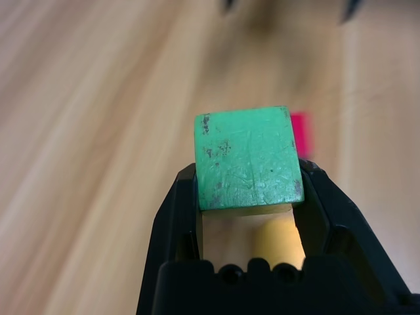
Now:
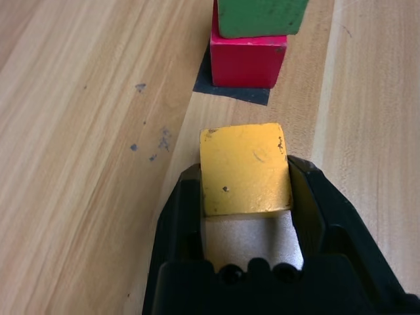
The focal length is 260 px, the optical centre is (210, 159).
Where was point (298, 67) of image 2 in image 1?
[322, 158]
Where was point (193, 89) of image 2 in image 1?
hidden
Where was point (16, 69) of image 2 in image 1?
[121, 166]
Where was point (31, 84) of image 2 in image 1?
[132, 177]
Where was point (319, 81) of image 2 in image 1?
[340, 169]
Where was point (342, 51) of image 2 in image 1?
[356, 144]
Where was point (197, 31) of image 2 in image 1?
hidden
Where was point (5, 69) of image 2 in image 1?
[114, 167]
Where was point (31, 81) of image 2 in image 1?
[132, 174]
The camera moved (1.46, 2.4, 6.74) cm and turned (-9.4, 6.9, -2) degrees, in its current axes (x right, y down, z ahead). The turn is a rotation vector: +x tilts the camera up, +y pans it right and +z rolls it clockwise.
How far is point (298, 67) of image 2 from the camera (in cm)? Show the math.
Same point in image 1: (322, 158)
Lens distortion: small
Without the rotation = (322, 158) rotated by (9.4, -6.9, 2) degrees = (288, 119)
Parallax in y = 119 − 67 = 52 px
Pixels from centre = 119 − 159 = -40 px
Depth = (focal length × move down − pixels from centre × move ahead) ÷ parallax = (260 × 2.4 − (-40) × 6.74) ÷ 52 = (624 − (-269.6)) ÷ 52 = 893.6 ÷ 52 = 17.2 cm
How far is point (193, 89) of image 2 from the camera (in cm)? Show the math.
Same point in image 1: hidden, so can't triangulate
Depth by eye ≈ 16.7 cm
